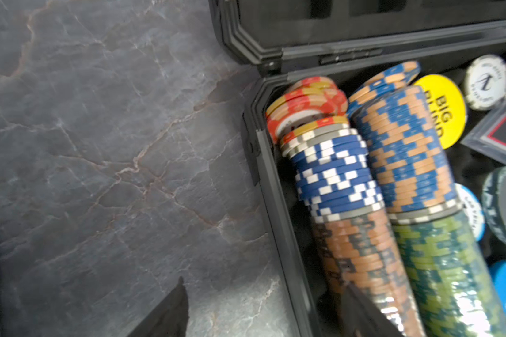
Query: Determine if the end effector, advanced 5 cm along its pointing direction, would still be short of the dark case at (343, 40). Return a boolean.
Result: True
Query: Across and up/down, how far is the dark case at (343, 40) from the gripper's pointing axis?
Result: Right: 1.9 in; up: 4.0 in.
